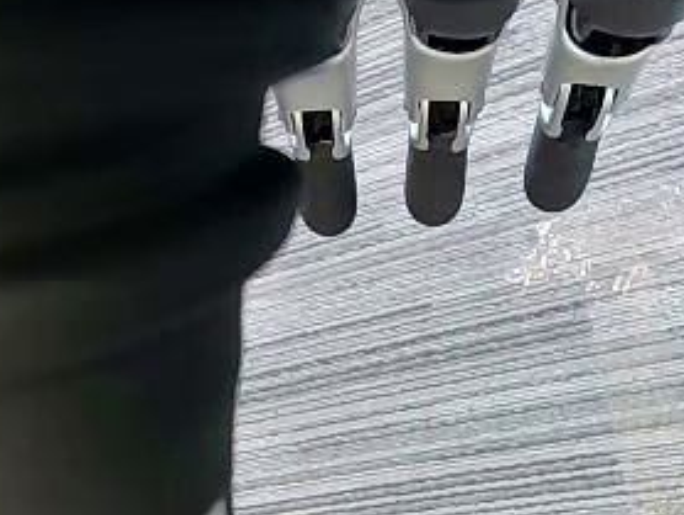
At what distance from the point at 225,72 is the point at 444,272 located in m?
0.565

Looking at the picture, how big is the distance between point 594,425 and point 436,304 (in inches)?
6.15

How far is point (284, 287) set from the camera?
2.245 feet

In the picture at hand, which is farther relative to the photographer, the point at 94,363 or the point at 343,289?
the point at 343,289

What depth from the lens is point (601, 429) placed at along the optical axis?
0.544 metres

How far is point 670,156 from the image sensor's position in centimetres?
54.2

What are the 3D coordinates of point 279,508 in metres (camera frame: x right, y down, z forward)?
(-0.055, 0.225, 0.660)

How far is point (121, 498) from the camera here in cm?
6.2

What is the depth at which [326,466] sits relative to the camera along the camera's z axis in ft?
2.113

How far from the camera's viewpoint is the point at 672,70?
0.548 m

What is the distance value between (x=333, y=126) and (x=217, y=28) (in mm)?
94

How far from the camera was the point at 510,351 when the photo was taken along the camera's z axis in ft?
1.910

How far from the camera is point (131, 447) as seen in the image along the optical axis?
62 mm

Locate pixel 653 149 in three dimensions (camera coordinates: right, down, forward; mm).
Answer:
(235, -81, 548)

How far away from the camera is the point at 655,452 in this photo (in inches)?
20.70

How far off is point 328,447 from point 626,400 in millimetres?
254

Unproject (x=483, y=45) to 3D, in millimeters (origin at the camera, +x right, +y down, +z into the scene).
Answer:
(27, -41, 142)

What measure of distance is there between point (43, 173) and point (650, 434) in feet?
1.811

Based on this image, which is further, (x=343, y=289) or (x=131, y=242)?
(x=343, y=289)
